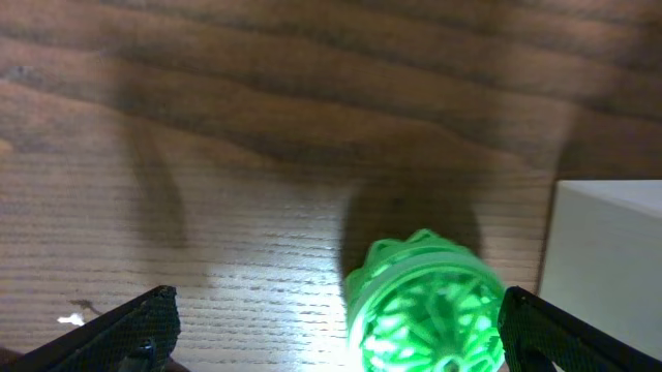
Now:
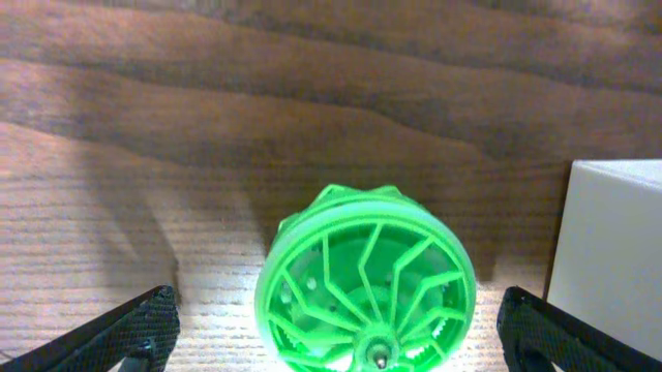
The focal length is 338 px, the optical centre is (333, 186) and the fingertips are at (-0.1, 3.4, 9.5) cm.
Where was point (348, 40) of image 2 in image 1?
[424, 67]
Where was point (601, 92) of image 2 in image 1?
[619, 119]
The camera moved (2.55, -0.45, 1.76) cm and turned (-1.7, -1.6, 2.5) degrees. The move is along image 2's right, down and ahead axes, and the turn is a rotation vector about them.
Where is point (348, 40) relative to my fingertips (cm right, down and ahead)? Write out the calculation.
Match in image 1: (424, 67)
Lens distortion: small
Corrected for the turn = (424, 67) rotated by (1.7, 1.6, -2.5) degrees = (430, 50)
Disparity in x = 430 - 348 = 82 px
Pixels from centre = 430 - 333 = 97 px
Depth = (focal length * move right - pixels from centre * move ahead) / disparity = (338 * 2.55 - 97 * 1.76) / 82 = (861.9 - 170.72) / 82 = 691.18 / 82 = 8.4 cm
Right of the camera = (x - centre x) * depth / focal length = (348 - 333) * 8.4 / 338 = 0.4 cm
Down from the camera = (y - centre y) * depth / focal length = (40 - 186) * 8.4 / 338 = -3.6 cm
From the fingertips = (right, down, depth) - fingertips = (0.4, -3.6, 8.4) - (-0.1, 3.4, 9.5) = (0.5, -7.0, -1.1) cm
Between the fingers? no
